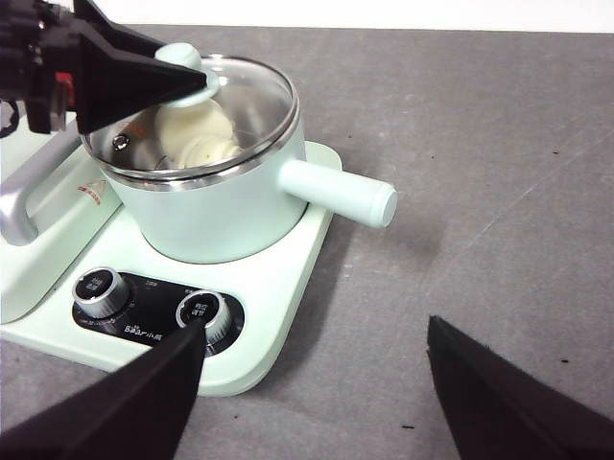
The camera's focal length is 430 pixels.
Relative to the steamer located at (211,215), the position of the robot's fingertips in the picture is lower.
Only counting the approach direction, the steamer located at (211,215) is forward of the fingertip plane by 18.0 cm.
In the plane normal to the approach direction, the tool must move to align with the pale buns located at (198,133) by 9.3 cm left and 1.8 cm up.
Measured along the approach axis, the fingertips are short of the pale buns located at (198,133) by 24.5 cm.
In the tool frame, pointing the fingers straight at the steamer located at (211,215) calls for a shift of 7.2 cm left and 2.8 cm down.
